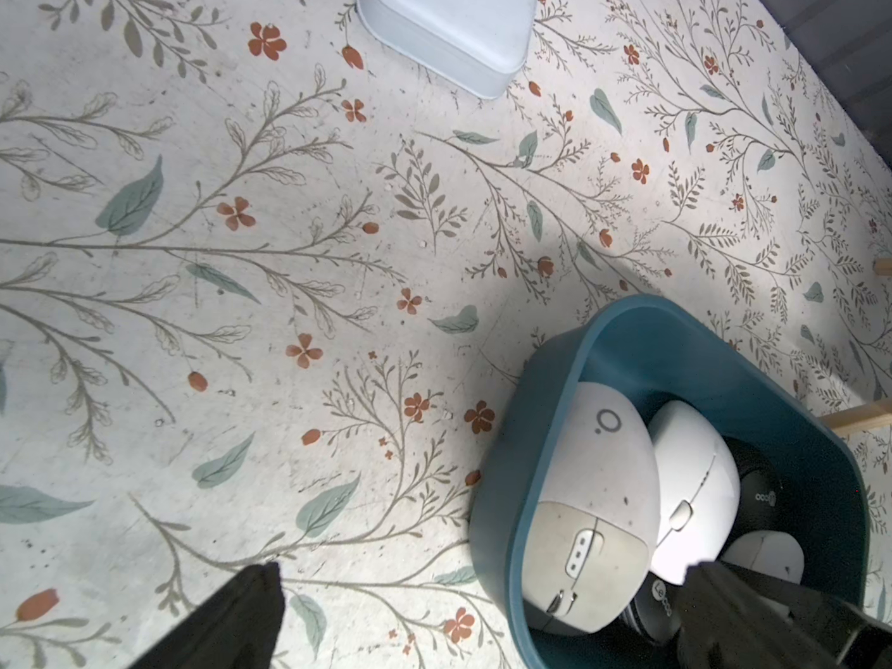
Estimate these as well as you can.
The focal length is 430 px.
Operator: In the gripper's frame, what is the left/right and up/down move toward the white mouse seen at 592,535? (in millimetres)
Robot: right by 47 millimetres; down by 54 millimetres
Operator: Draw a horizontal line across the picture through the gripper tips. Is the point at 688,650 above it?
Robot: no
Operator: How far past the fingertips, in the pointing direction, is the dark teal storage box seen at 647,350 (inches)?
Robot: 6.0 inches
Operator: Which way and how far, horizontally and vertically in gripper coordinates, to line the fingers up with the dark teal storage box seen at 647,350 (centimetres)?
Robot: right by 9.7 centimetres; down by 2.5 centimetres
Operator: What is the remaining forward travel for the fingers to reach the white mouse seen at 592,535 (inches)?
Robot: 2.3 inches
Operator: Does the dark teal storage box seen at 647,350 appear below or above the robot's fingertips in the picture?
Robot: above
